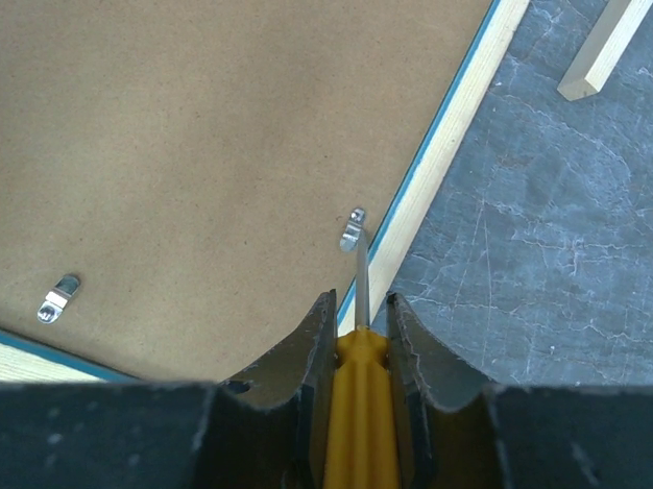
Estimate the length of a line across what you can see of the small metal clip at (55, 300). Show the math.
True size ≈ 2.3 cm
Endpoints: (41, 321), (74, 275)
Size in the image = sqrt((74 - 41)^2 + (321 - 275)^2) = 57 px
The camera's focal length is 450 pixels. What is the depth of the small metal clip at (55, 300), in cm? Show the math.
Distance = focal length * true size / size in the image = 450 * 2.3 / 57 = 18.2 cm
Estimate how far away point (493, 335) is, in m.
0.263
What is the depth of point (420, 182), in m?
0.221
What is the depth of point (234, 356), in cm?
21.4
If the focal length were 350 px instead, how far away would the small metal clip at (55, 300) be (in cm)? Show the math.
Distance = focal length * true size / size in the image = 350 * 2.3 / 57 = 14.1 cm
